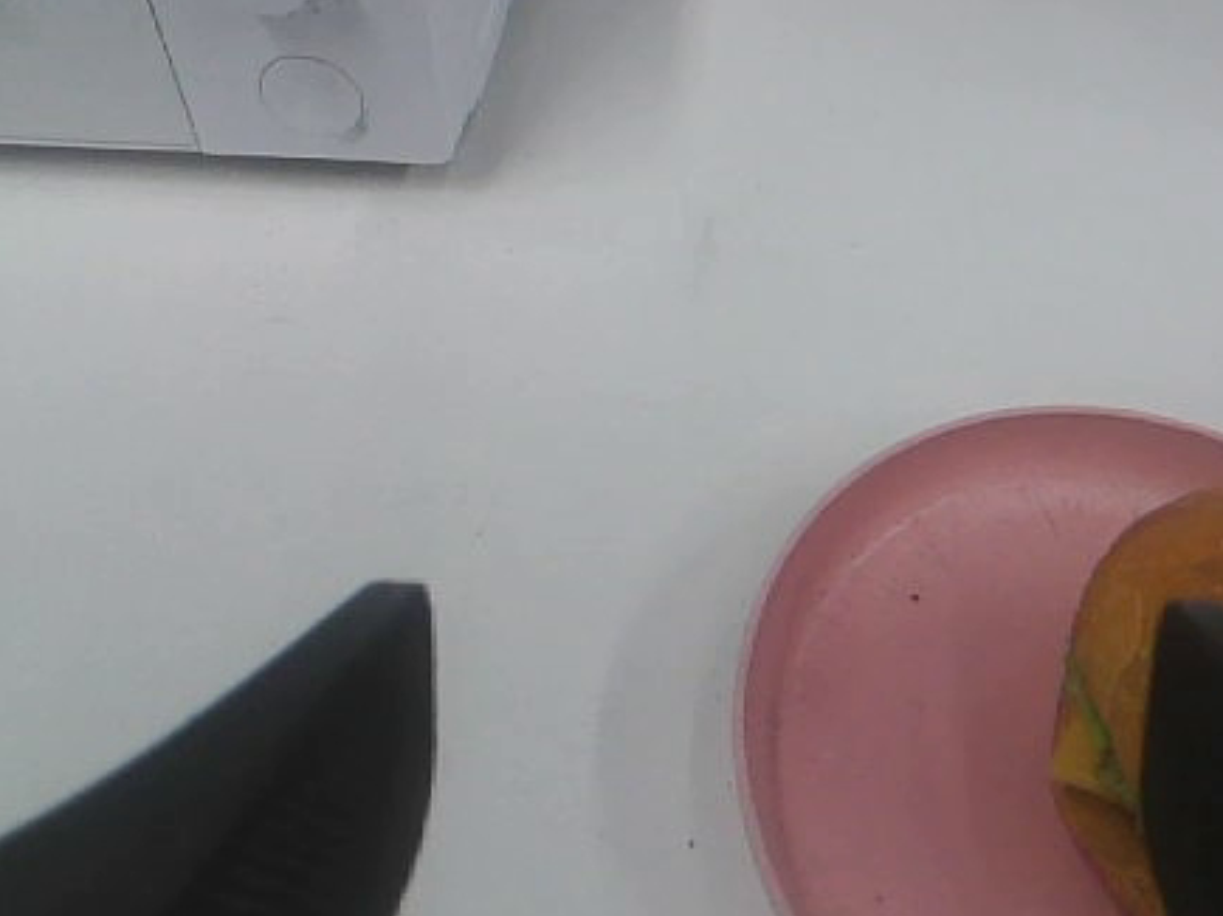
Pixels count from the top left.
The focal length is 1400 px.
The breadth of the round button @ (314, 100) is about 3.5 centimeters.
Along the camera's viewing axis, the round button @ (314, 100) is 50.4 centimeters out.
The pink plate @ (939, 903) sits 33.8 centimeters from the camera.
